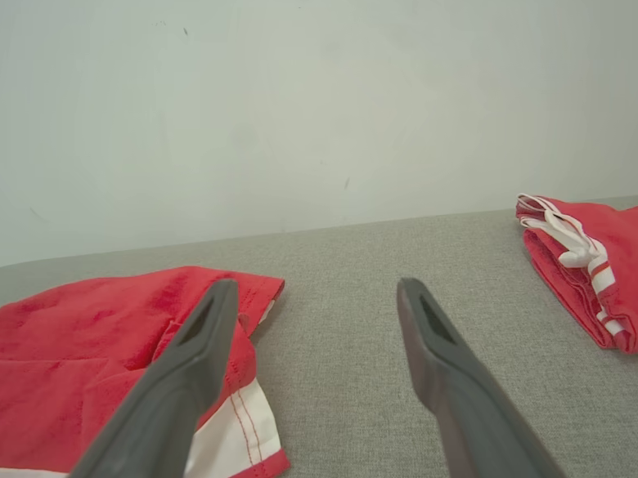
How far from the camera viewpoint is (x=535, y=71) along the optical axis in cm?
46.0

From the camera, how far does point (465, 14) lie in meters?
0.450

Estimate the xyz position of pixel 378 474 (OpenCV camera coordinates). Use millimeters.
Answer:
(27, 107, 178)

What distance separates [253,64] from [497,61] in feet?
0.973

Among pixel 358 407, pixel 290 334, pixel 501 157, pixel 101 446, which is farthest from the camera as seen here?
pixel 501 157

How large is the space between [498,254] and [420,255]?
6.1cm

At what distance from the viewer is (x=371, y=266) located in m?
0.330

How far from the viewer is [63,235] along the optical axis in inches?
27.65

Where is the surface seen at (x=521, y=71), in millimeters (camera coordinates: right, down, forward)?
(236, -196, 463)

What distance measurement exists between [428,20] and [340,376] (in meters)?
0.419

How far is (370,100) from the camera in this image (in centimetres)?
51.1

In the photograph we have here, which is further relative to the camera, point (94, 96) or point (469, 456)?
point (94, 96)

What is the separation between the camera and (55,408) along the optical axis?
0.203m

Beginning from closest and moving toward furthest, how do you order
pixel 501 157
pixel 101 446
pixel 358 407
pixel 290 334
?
1. pixel 101 446
2. pixel 358 407
3. pixel 290 334
4. pixel 501 157

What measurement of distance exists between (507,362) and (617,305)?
2.58 inches

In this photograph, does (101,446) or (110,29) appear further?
(110,29)

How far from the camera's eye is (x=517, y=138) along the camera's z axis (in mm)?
497

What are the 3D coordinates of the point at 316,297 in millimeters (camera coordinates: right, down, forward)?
(-2, 44, 301)

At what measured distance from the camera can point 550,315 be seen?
9.68 inches

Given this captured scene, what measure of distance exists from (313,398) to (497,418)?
168 millimetres

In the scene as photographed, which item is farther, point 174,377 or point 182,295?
point 182,295

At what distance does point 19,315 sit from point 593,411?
1.120 feet

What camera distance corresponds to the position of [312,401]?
216mm
